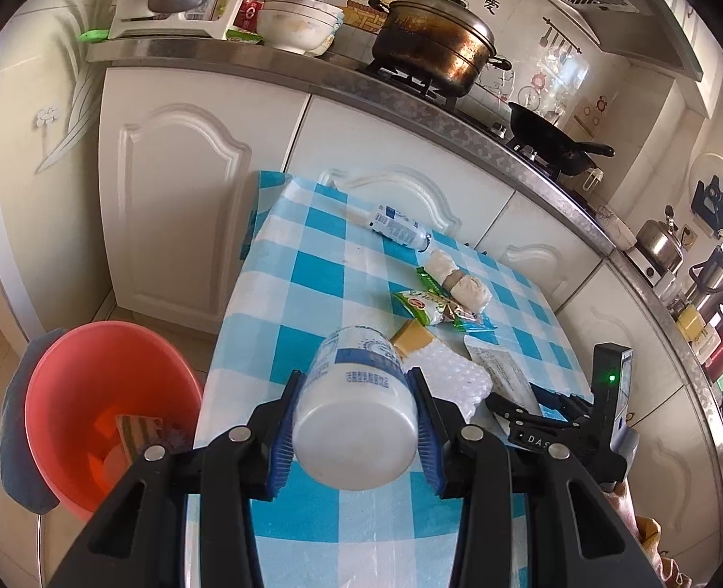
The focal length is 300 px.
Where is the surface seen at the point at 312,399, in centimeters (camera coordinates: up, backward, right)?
(-3.1, -8.2, -1.4)

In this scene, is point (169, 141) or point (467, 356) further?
point (169, 141)

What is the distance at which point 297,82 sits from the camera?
1.154 ft

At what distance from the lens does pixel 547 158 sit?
64.0cm

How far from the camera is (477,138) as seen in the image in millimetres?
411

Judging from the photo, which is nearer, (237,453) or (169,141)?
(237,453)

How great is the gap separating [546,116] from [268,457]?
49.99 inches

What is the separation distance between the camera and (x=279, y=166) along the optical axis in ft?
1.48

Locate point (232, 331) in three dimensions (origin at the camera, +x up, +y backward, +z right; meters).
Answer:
(-0.030, -0.222, -0.104)

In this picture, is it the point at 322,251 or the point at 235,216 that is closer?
the point at 322,251

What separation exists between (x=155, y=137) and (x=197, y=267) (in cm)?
30.0

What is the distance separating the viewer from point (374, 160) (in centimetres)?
46.2

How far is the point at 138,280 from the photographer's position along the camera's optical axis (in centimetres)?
58.7

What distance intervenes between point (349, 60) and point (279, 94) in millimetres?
523

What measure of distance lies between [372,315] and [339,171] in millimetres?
287

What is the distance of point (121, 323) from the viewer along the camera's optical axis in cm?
24.4

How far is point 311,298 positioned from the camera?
0.929 ft

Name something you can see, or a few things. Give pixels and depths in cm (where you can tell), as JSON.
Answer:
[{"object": "pot", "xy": [434, 53], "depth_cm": 44.3}, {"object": "wok", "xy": [549, 135], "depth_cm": 57.7}, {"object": "white plastic bottle", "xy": [355, 407], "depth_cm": 7.8}, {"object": "red-orange basin", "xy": [103, 412]}]
